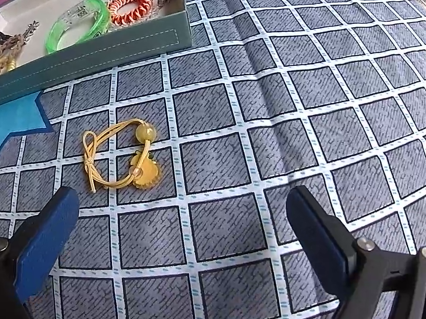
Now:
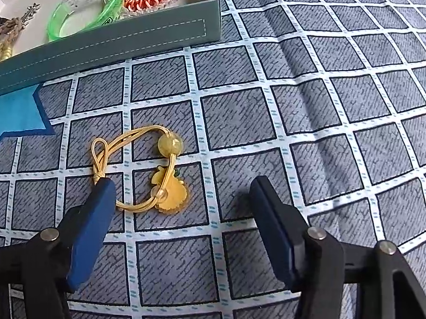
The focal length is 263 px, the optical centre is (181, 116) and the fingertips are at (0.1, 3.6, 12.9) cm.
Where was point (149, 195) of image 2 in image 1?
[128, 173]
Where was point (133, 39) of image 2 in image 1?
[117, 49]
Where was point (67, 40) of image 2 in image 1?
[63, 52]
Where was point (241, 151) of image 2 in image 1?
[205, 136]
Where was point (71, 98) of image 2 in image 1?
[67, 101]
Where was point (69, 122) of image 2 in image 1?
[65, 121]
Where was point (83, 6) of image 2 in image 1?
[76, 22]
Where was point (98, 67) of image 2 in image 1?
[89, 74]
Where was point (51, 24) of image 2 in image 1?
[49, 39]
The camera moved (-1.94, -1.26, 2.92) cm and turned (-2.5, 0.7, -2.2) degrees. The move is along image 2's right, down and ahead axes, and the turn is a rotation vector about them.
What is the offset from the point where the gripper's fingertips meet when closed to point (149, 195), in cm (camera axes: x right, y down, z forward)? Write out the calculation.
In image 1: (128, 173)
Lens distortion: small
Corrected for the turn = (128, 173) rotated by (2.5, -0.7, 2.2) degrees = (123, 159)
Disparity in y = 159 - 195 = -36 px
Pixels from centre = 159 - 116 = 43 px
Depth = (focal length * move down - pixels from centre * move ahead) / disparity = (263 * (-1.26) - 43 * 2.92) / (-36) = (-331.38 - 125.56) / (-36) = -456.94 / (-36) = 12.7 cm
Right of the camera ~ -1.6 cm
Down from the camera ~ 4.0 cm
From the fingertips = (right, down, depth) - fingertips = (-1.6, 4.0, 12.7) - (0.1, 3.6, 12.9) = (-1.7, 0.4, -0.2) cm
If I closed now, would that point be between the fingertips? yes
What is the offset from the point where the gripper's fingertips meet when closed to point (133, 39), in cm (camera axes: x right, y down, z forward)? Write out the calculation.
In image 1: (117, 49)
Lens distortion: too large to triangulate
Estimated depth ~ 17.2 cm
Right of the camera ~ -3.2 cm
Down from the camera ~ -5.3 cm
From the fingertips = (right, down, depth) - fingertips = (-3.2, -5.3, 17.2) - (0.1, 3.6, 12.9) = (-3.3, -8.9, 4.3) cm
If I closed now, would that point be between the fingertips? no
